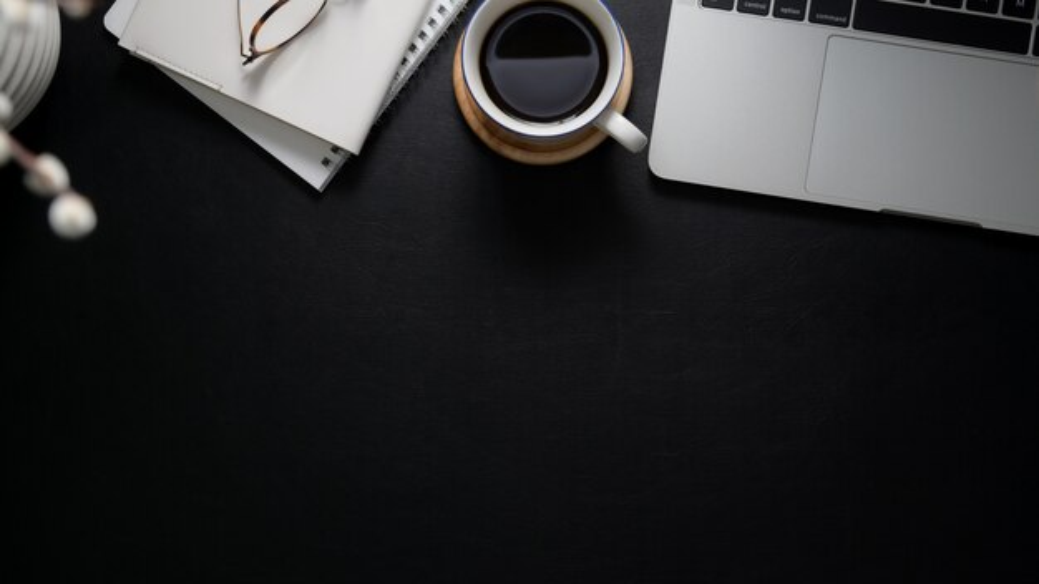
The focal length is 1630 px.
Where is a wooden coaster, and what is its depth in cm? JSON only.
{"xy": [526, 146], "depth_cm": 92.7}
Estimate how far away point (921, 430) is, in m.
0.95
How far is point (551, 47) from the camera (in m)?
0.90
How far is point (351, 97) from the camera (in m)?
0.92
